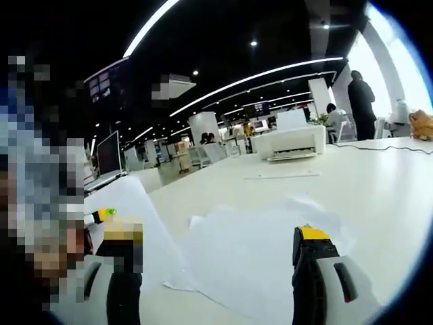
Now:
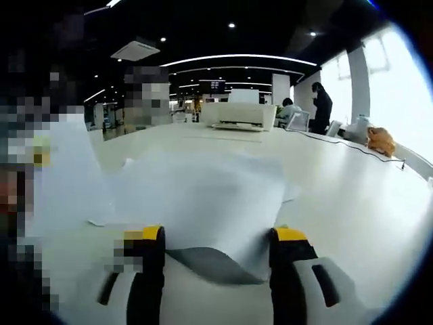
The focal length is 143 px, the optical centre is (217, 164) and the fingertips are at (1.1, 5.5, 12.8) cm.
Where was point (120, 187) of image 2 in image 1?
[190, 251]
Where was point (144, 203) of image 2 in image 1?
[214, 269]
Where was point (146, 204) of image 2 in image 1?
[216, 270]
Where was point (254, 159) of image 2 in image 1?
[312, 204]
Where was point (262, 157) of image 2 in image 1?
[320, 199]
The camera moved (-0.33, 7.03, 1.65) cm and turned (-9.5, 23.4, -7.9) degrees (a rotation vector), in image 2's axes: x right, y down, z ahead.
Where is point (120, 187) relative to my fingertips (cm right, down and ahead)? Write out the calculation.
In image 1: (190, 251)
Lens distortion: too large to triangulate
Estimated depth ≈ 18.4 cm
Right of the camera ≈ -15.0 cm
Down from the camera ≈ 3.7 cm
From the fingertips = (right, down, depth) − fingertips = (-15.0, 3.7, 18.4) − (1.1, 5.5, 12.8) = (-16.1, -1.8, 5.6) cm
Would the fingertips close on that exact spot? no
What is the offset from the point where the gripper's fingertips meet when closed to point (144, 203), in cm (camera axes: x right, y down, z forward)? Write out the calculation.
In image 1: (214, 269)
Lens distortion: too large to triangulate
Estimated depth ≈ 15.6 cm
Right of the camera ≈ -9.0 cm
Down from the camera ≈ 4.8 cm
From the fingertips = (right, down, depth) − fingertips = (-9.0, 4.8, 15.6) − (1.1, 5.5, 12.8) = (-10.1, -0.7, 2.8) cm
Would the fingertips close on that exact spot? no
